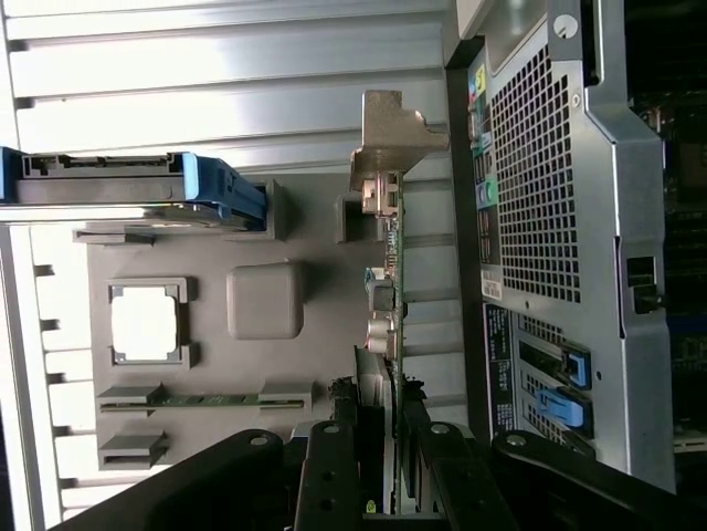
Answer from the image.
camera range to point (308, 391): 11.6 inches
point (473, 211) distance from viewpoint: 11.7 inches
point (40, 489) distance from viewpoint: 12.7 inches
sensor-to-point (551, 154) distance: 7.4 inches
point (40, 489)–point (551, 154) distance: 16.1 inches
